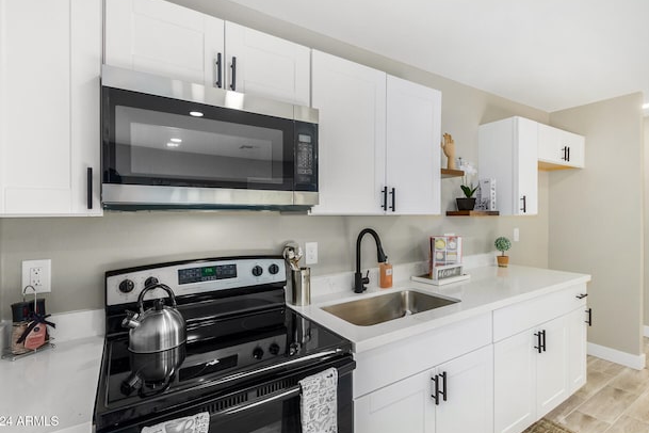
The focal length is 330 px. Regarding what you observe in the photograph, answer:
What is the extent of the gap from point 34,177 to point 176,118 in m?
0.44

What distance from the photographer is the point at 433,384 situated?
150 centimetres

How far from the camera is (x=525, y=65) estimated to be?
234cm

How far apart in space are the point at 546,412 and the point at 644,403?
3.22 feet

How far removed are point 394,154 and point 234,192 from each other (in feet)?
3.09

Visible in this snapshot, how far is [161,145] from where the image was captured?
1.11m

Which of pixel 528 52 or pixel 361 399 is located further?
pixel 528 52

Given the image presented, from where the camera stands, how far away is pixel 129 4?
1115 mm

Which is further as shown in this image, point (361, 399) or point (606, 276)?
point (606, 276)

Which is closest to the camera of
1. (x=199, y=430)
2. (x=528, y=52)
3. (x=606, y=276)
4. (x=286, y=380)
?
(x=199, y=430)

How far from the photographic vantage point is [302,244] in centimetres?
185

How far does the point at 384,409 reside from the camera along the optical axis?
1.35 m

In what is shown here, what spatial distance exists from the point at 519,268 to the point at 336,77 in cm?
220

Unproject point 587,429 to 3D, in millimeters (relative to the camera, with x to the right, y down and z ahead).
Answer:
(1706, 1378, 2170)

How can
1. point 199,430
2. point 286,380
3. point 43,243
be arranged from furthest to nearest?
point 43,243 → point 286,380 → point 199,430

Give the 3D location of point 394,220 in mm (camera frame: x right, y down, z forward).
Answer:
(475, 25, 2251)

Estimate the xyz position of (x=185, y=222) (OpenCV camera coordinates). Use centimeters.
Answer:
(-63, 3, 152)

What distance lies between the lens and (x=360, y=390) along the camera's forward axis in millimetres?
1282

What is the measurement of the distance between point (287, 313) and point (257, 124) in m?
0.87

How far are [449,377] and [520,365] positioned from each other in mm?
678

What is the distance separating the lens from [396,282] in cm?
220

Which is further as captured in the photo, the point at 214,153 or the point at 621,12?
the point at 621,12

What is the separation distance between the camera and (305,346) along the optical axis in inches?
47.1
